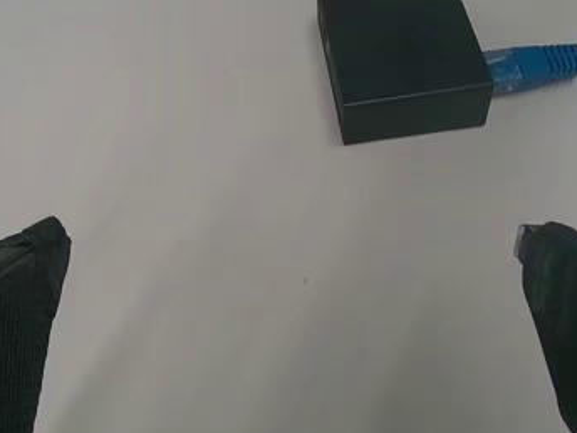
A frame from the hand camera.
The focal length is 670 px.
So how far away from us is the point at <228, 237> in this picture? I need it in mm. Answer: 192 millimeters
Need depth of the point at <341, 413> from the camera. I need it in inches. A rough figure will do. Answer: 6 inches
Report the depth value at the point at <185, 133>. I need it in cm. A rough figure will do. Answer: 21 centimeters
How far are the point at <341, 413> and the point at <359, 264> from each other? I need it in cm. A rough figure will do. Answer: 4 centimeters
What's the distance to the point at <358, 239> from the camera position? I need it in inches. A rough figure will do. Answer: 7 inches
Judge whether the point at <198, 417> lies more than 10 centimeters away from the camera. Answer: yes
